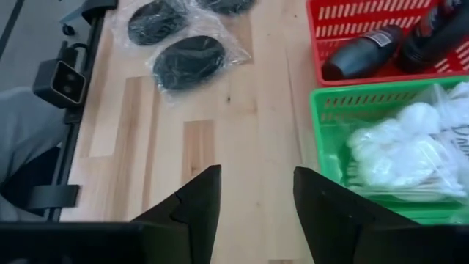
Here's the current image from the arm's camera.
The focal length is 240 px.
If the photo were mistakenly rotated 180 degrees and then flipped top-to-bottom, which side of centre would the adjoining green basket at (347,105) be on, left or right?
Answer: left
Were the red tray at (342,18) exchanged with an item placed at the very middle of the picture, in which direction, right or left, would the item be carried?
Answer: right
